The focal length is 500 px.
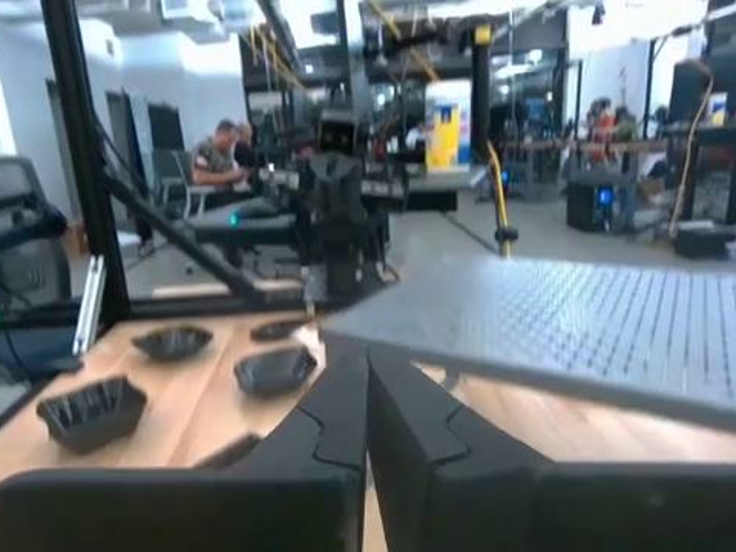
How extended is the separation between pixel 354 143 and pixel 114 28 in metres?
5.216

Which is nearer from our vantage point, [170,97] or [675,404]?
[675,404]

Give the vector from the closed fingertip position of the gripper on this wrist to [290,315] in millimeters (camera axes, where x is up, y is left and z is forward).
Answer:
(-40, 118, 636)

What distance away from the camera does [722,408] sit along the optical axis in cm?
22.0

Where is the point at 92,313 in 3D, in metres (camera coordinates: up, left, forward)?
(-0.054, 0.396, 0.677)

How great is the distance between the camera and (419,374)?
88 mm

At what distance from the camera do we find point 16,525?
0.107 feet

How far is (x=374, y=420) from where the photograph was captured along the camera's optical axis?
8.6cm

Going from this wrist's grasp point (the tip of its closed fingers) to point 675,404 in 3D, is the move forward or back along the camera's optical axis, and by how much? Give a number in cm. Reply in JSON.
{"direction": "forward", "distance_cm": 12.0}

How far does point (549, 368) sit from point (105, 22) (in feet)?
18.560

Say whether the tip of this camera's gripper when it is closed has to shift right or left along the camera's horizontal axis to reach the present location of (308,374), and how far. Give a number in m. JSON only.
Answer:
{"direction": "left", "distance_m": 0.063}

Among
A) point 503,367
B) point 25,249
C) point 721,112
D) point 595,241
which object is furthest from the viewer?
point 595,241

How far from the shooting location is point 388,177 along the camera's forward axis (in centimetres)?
61.0

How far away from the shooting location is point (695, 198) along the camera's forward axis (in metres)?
4.237

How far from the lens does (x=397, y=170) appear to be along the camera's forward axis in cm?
61.5

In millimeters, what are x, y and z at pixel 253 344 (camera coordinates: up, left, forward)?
(-91, 153, 649)

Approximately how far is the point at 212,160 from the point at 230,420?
11.664 feet

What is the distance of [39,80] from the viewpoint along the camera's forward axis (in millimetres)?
4460

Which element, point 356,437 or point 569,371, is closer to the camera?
point 356,437

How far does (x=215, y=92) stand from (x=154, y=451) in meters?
5.001

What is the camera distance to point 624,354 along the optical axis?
0.877 feet

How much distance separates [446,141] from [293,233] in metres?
0.427

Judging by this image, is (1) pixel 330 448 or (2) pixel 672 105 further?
(2) pixel 672 105

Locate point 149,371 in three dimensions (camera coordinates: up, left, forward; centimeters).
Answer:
(-11.6, 26.5, 57.7)

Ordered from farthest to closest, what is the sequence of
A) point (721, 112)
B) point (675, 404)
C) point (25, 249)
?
point (721, 112) > point (25, 249) > point (675, 404)

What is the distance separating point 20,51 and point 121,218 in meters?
4.914

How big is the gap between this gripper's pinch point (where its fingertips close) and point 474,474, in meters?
0.054
